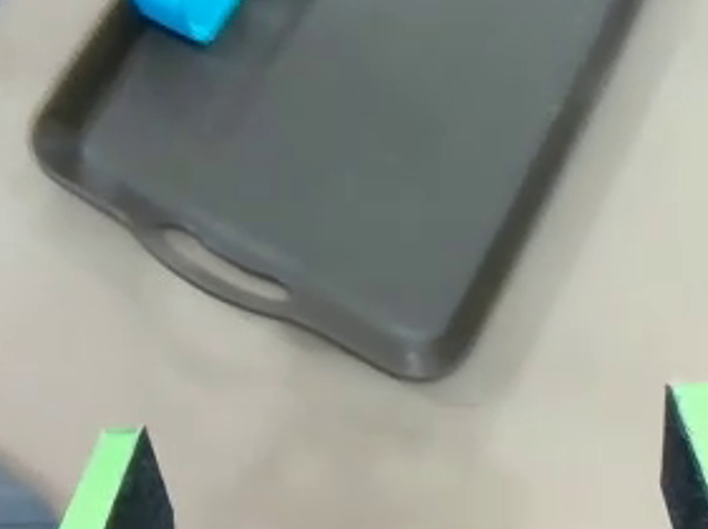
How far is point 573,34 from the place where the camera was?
1.782 ft

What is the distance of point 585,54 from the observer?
53.9 cm

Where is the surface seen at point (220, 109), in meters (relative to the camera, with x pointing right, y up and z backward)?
(-0.081, 0.093, -0.543)

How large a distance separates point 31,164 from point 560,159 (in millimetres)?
320

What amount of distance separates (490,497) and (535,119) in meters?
0.22

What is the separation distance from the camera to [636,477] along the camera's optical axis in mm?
489

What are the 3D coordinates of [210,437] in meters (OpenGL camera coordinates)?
(-0.080, -0.098, -0.505)

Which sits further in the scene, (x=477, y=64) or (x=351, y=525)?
(x=477, y=64)

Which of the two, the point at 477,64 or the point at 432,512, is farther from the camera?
the point at 477,64

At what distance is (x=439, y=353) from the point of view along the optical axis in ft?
1.61

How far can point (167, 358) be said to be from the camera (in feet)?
1.69

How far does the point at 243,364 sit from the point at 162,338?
0.05 m

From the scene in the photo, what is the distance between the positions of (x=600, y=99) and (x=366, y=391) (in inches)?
8.86

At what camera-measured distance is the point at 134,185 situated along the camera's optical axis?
53.5 cm

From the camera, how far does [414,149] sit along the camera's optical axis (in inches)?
20.92

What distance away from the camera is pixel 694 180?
525mm

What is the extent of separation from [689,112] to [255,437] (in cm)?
32.4

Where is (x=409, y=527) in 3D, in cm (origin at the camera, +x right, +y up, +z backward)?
(3.1, -14.5, -48.9)

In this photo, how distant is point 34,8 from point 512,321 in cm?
36.8

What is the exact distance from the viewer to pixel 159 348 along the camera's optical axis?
51.7 centimetres
